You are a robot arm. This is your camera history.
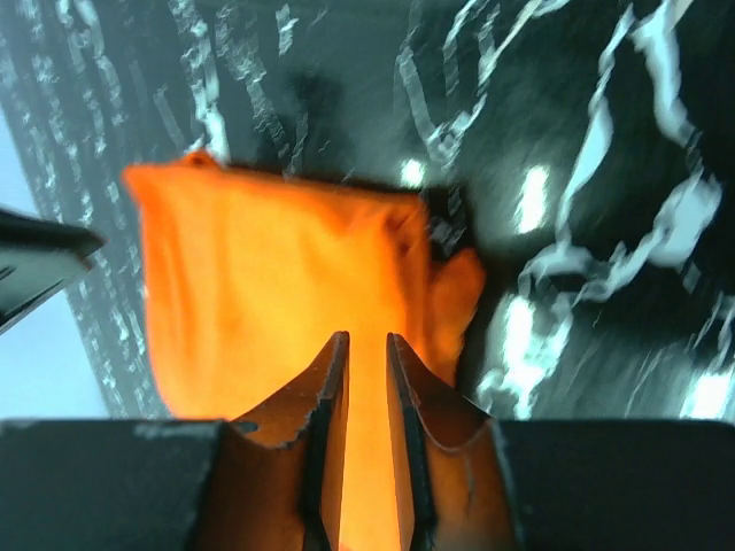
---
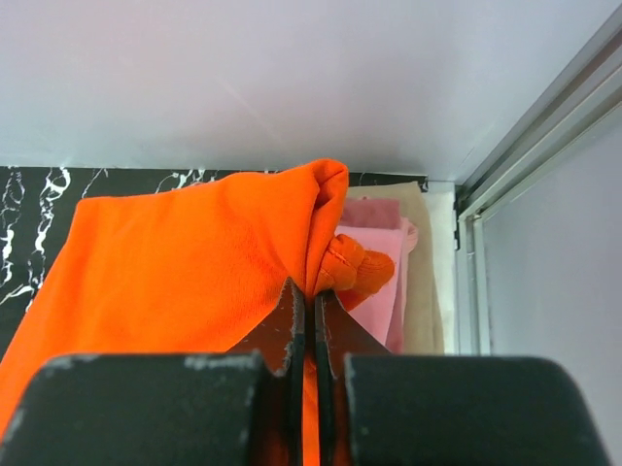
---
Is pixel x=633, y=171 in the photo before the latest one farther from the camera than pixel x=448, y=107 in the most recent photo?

no

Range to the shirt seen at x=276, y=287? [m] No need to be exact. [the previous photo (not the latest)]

approx. 0.21 metres

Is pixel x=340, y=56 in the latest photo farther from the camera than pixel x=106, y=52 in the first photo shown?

no

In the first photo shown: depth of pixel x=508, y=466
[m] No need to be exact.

approx. 0.03 metres

